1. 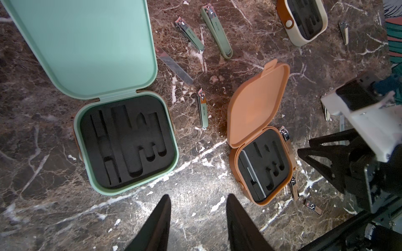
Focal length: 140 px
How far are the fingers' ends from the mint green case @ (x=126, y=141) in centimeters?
13.0 cm
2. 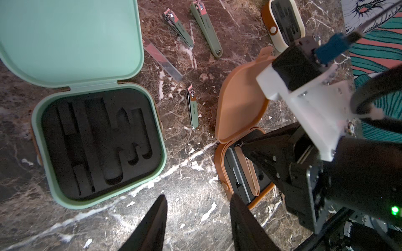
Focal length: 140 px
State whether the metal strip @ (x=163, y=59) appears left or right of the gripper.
left
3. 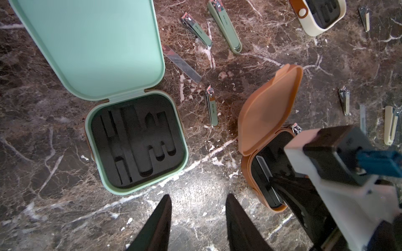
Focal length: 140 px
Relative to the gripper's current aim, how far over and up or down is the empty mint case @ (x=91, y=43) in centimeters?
left by 10.5 cm, then up by 9.0 cm
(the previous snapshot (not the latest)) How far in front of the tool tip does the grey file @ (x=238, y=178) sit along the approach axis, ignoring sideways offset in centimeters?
9.8 cm
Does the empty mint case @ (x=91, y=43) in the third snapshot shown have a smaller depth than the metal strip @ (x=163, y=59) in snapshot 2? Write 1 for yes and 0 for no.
1
